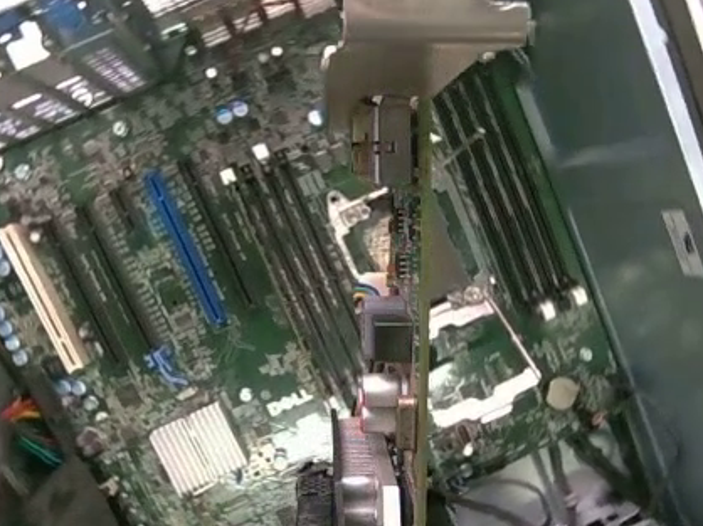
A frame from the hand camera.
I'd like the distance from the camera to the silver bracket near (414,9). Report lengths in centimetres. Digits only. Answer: 9.4
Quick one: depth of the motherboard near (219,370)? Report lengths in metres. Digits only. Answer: 0.377
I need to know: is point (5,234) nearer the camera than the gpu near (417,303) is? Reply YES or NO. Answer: NO.
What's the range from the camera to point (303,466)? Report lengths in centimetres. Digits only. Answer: 38.2
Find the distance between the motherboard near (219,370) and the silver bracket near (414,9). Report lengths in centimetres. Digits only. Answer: 31.1
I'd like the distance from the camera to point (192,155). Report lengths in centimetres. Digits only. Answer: 36.8
